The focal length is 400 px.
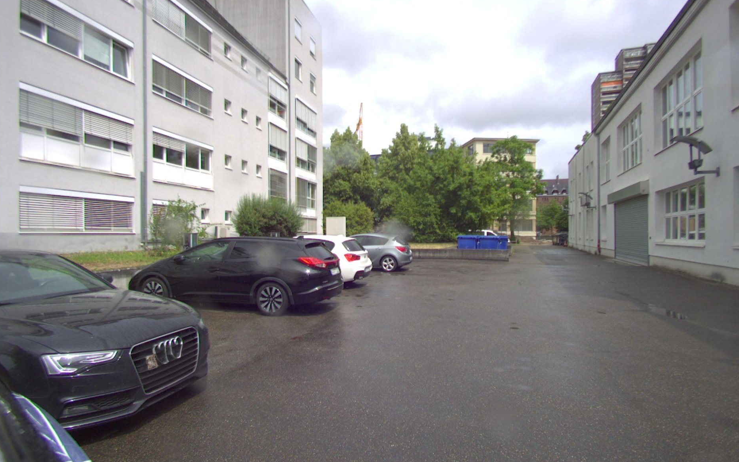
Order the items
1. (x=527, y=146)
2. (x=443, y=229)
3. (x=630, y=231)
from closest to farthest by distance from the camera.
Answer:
(x=630, y=231)
(x=443, y=229)
(x=527, y=146)

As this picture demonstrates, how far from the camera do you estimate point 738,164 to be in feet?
34.9

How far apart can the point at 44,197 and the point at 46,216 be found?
2.36m

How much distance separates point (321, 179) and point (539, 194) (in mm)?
34763

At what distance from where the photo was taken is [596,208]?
2885cm

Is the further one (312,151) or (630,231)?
(312,151)

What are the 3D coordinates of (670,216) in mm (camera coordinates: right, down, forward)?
(12332, -575, 16366)

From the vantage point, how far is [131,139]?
52.1ft

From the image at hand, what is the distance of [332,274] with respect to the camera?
771 cm

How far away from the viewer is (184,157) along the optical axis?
747 inches

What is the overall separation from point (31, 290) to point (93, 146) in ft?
39.4

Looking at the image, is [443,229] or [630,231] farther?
[443,229]

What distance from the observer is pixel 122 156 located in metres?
15.6

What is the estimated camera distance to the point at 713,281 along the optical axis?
11.5 m

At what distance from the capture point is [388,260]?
1539 cm

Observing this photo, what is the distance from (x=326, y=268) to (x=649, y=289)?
839 centimetres

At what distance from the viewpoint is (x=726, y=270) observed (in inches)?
449

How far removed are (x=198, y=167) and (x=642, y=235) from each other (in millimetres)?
21821

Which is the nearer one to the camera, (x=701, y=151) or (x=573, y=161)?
(x=701, y=151)

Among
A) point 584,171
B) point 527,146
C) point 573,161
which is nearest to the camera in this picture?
point 584,171

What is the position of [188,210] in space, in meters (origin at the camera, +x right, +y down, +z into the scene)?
(-7.26, -0.78, 15.77)

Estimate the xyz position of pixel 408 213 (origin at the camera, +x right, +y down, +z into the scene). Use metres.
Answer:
(2.93, -1.28, 29.44)

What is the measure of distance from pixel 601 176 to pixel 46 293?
30.5 m
